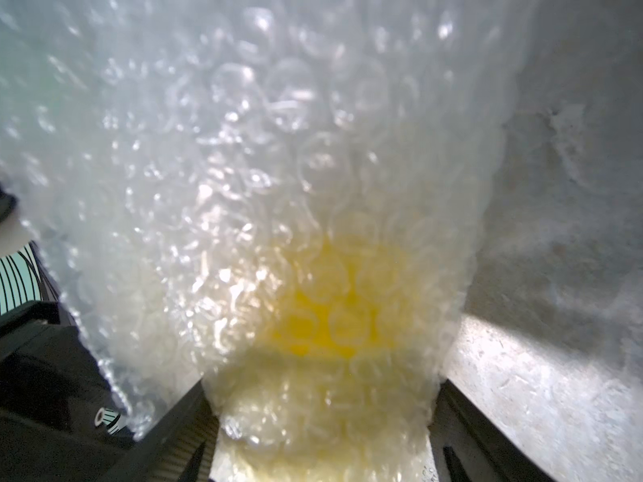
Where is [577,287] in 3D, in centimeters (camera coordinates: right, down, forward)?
(8.8, 1.5, 9.4)

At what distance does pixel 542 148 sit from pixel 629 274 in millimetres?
45

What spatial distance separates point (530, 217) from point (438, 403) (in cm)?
6.8

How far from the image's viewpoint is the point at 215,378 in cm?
9.0

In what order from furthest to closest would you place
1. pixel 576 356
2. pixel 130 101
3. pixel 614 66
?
pixel 576 356 > pixel 614 66 > pixel 130 101

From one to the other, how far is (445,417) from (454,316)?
1.80 inches

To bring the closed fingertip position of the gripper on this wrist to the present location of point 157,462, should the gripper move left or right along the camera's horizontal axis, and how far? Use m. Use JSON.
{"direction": "left", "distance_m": 0.038}

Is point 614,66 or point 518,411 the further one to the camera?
point 518,411

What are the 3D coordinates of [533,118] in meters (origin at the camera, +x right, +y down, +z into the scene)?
(0.070, -0.038, 0.090)

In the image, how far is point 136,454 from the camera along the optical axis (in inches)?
2.48

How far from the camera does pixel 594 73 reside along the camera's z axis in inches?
3.16

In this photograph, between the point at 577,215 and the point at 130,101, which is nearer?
the point at 130,101

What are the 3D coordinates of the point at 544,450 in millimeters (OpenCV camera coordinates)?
(90, 79, 112)

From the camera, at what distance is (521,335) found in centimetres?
10.7

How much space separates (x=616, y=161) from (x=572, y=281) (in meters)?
0.037

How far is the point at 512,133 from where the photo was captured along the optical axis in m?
0.094

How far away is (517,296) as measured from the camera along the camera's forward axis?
105mm

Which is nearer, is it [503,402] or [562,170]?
[562,170]

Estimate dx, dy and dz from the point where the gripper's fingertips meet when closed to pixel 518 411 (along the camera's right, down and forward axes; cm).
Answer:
(8.2, 1.6, 1.9)

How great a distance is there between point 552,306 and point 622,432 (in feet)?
0.151

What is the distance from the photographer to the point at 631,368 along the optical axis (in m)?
0.091

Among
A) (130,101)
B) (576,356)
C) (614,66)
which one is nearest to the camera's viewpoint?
(130,101)

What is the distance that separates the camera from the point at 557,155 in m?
0.089

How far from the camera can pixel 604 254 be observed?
0.089m

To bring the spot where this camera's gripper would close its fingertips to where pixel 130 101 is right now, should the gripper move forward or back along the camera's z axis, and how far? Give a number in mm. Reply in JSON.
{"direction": "back", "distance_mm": 41}

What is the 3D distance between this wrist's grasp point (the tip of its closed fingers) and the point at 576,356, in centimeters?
9.3

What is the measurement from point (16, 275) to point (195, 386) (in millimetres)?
653
